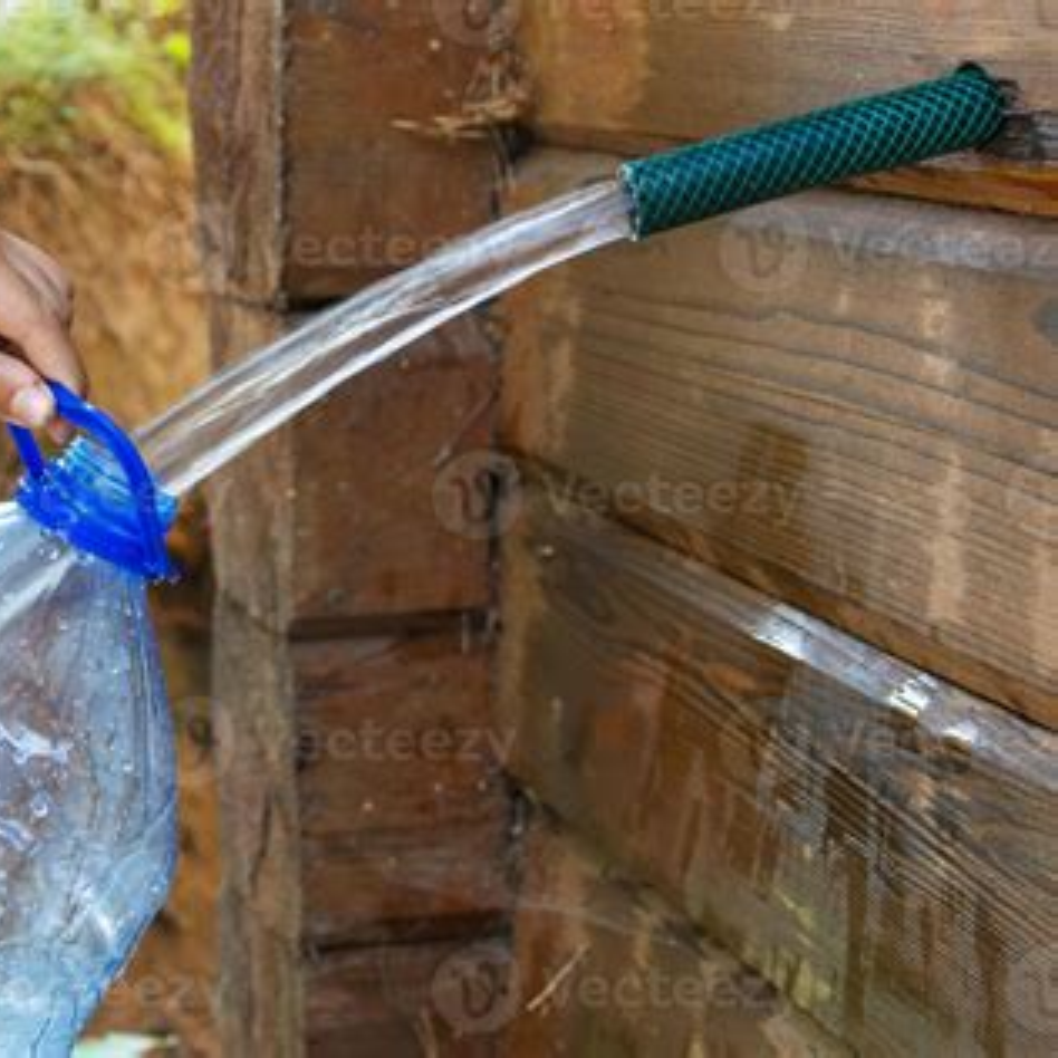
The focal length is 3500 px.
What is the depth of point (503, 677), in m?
1.539
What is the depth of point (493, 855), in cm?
156.7
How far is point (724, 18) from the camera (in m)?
1.241
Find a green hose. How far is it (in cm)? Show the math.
Position in the image: (815, 152)
Opposite edges: (631, 199), (1002, 98)
Size in pixels = √((1002 − 631)² + (199 − 98)²) = 385 px
True size ≈ 12.0 cm
Distance = focal length × true size ÷ size in pixels = 3500 × 12.0 ÷ 385 = 109.1 cm
